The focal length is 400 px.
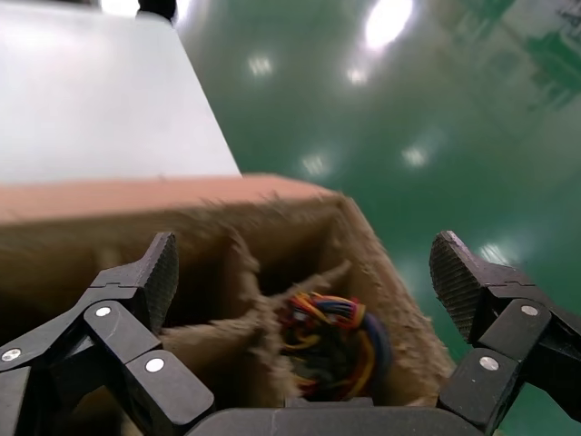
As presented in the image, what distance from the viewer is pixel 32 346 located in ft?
0.29

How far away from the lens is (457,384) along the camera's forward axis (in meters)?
0.08

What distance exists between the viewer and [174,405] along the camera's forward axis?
0.239ft

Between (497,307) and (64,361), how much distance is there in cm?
11.2

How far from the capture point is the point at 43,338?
9.1 centimetres

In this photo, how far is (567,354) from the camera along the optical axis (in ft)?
0.31

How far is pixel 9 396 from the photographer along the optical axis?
0.07 meters

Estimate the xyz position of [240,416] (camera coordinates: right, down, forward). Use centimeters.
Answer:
(-0.9, 3.4, 6.6)

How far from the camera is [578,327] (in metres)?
0.10

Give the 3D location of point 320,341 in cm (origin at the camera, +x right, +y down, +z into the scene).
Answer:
(2.3, 9.7, 31.1)

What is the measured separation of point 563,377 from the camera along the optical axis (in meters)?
0.10

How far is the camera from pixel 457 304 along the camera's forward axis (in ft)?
0.42

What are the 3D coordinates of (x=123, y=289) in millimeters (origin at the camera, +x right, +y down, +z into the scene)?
(-48, 20, 110)
